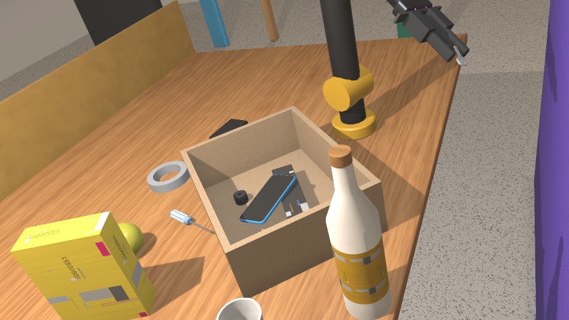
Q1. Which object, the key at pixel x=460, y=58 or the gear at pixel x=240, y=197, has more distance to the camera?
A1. gear

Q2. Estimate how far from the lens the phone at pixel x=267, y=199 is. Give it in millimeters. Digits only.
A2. 959

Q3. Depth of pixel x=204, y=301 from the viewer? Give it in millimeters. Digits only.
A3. 830

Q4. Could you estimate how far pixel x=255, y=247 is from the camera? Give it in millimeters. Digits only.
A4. 766

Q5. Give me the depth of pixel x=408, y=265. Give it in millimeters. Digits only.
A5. 798

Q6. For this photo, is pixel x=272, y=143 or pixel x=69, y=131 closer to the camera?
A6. pixel x=272, y=143

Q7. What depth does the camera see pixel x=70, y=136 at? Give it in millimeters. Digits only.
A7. 1518

